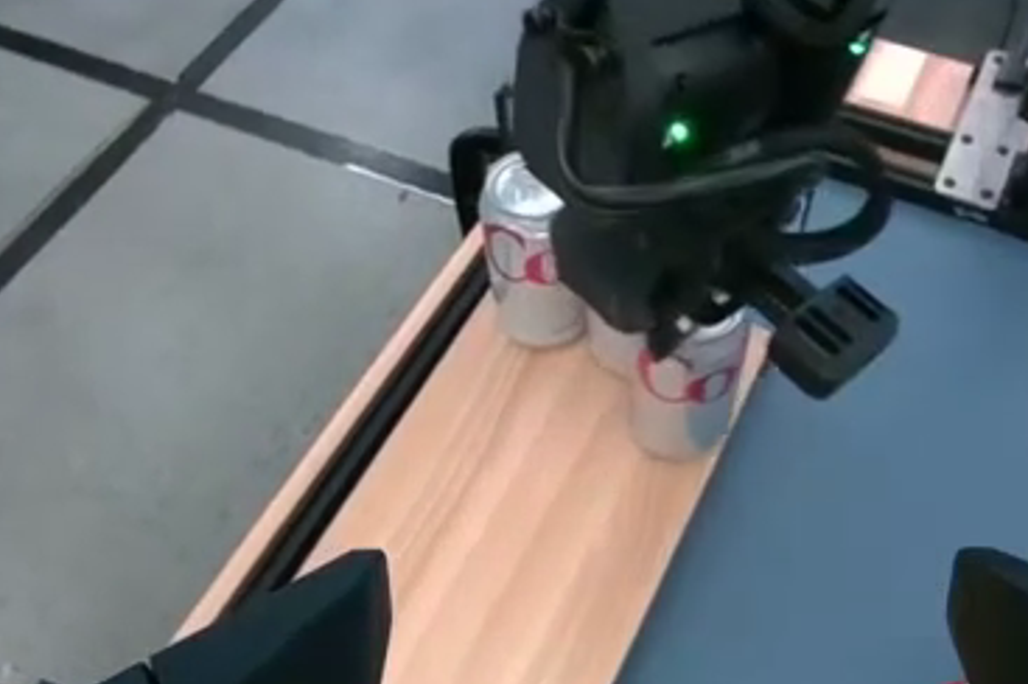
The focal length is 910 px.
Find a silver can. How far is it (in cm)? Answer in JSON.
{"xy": [516, 203], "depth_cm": 54.3}
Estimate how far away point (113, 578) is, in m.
1.529
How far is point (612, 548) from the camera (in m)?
0.558
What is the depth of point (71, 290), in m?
1.869
